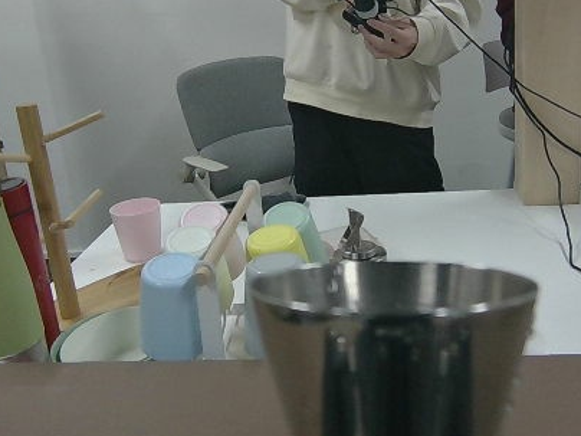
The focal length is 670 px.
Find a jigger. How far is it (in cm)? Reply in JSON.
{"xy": [394, 356], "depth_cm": 22.1}
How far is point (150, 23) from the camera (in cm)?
236.9
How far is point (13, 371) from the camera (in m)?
0.58
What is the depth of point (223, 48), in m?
2.39
